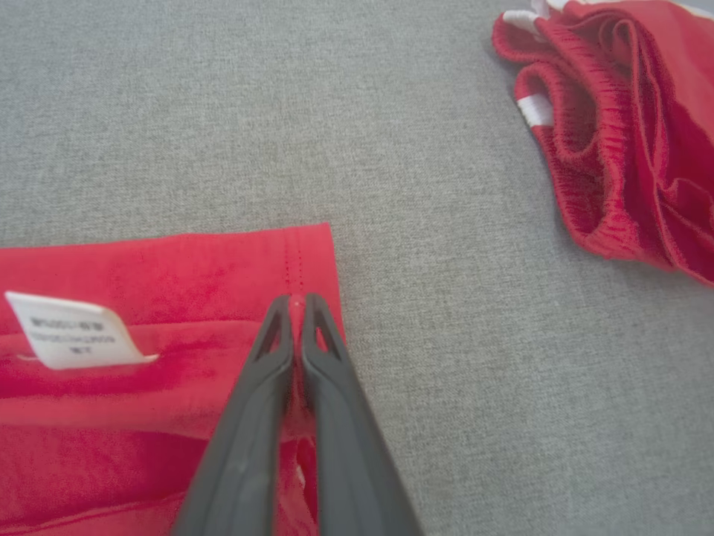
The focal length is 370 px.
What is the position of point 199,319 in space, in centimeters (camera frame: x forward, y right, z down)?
(11.9, -5.4, 1.8)

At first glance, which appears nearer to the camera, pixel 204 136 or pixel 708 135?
pixel 708 135

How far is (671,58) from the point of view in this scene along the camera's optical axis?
144 millimetres

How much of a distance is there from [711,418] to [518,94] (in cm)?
16.4

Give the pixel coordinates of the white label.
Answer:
(72,331)

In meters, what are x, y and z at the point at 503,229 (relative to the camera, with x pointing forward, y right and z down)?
(0.164, 0.062, -0.016)

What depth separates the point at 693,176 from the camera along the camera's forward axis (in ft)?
0.45

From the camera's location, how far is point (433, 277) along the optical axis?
0.497 feet

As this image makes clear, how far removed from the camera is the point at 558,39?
0.17 m

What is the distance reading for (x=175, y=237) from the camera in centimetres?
13.0

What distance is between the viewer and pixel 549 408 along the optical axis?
0.14m

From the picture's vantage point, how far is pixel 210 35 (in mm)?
187

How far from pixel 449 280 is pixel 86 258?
0.453ft

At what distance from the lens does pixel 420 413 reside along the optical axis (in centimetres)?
13.3

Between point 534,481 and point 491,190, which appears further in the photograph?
point 491,190

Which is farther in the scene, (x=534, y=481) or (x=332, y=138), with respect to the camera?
(x=332, y=138)

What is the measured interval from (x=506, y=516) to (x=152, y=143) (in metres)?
0.20
